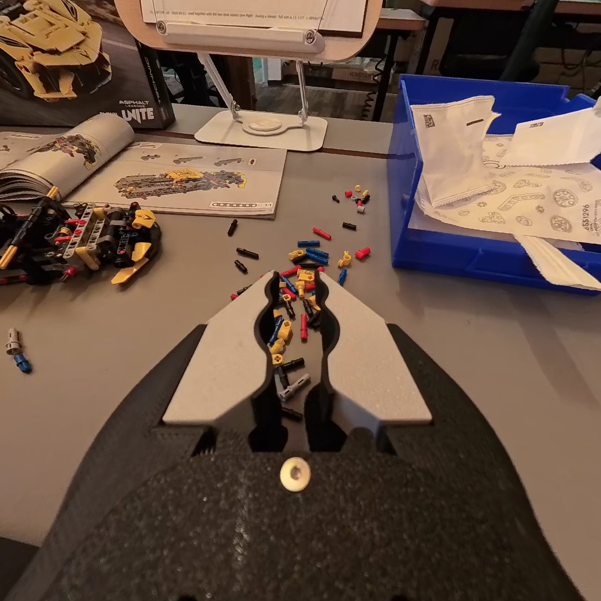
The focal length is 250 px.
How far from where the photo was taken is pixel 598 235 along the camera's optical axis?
213mm

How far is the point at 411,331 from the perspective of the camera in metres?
0.209

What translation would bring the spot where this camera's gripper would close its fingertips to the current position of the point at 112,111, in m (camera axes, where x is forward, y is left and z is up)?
(0.282, 0.323, 0.310)

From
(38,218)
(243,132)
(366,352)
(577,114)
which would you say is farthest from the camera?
(243,132)

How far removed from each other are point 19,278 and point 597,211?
509mm

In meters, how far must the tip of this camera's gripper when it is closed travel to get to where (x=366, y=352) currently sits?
0.080

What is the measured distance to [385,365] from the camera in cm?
7.8

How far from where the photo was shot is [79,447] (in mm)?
152

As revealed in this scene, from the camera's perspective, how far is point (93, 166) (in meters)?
0.339

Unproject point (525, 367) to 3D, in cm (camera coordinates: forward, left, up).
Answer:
(19.2, -17.1, -5.1)

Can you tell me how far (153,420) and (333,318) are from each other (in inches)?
2.55

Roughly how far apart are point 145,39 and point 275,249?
358mm

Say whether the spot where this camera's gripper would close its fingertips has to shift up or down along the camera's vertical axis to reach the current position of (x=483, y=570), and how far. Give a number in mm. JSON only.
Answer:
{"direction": "down", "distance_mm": 56}

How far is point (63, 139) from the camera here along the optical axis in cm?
33.0

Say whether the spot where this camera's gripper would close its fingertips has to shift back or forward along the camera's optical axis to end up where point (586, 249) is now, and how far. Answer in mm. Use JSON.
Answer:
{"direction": "forward", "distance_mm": 94}

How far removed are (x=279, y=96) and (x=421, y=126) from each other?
11.353 feet

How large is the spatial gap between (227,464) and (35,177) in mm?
398

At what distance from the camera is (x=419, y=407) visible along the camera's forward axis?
0.066 m

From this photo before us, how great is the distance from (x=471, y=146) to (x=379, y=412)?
0.940 feet

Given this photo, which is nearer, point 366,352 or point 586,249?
point 366,352

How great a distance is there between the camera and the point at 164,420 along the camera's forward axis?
6.3 centimetres

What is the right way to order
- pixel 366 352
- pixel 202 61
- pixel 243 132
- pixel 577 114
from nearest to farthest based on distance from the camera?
pixel 366 352
pixel 577 114
pixel 202 61
pixel 243 132

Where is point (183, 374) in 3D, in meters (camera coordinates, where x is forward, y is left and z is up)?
(0.075, 0.035, -0.022)

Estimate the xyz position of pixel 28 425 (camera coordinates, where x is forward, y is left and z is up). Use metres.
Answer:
(0.158, 0.171, -0.078)

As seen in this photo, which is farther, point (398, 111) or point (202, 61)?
point (202, 61)

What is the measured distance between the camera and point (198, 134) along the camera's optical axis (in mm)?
444

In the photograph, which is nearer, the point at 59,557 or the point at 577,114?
the point at 59,557
